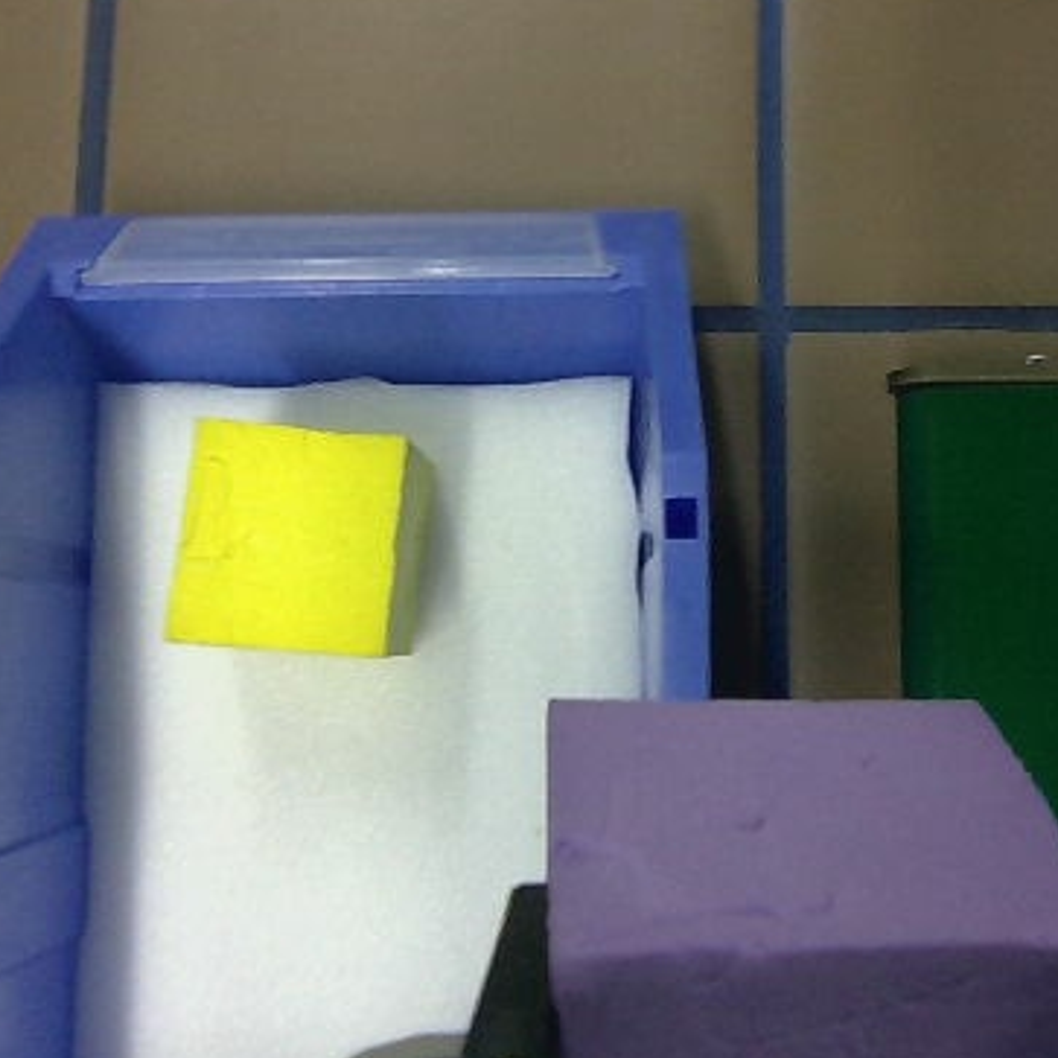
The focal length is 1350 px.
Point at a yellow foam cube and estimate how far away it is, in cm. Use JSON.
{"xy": [301, 520], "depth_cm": 36.4}
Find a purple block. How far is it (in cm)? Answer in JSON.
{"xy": [826, 937], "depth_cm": 13.0}
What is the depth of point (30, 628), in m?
0.377
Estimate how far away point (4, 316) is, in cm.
37.1
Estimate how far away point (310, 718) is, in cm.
41.3
